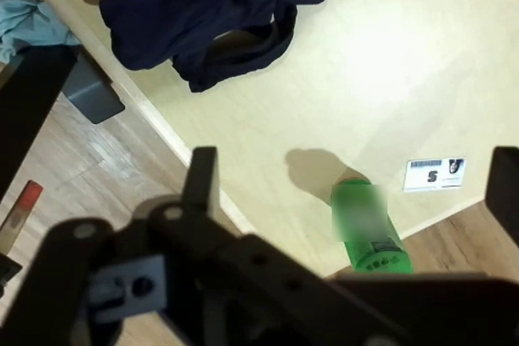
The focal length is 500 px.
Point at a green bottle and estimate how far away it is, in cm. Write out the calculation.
Location: (364, 224)
Edge pixels: (344, 242), (390, 220)
Size in the image = √((390 - 344)² + (242 - 220)²) = 51 px
Physical size ≈ 6.4 cm
Depth = focal length × physical size / size in the image = 500 × 6.4 / 51 = 62.7 cm
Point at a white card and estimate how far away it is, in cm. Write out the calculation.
Location: (433, 175)
Edge pixels: (405, 176), (464, 172)
Size in the image = √((464 - 405)² + (176 - 172)²) = 59 px
Physical size ≈ 8.9 cm
Depth = focal length × physical size / size in the image = 500 × 8.9 / 59 = 75.4 cm
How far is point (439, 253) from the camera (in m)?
1.490
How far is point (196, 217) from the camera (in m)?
0.115
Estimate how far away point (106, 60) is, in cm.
58.3
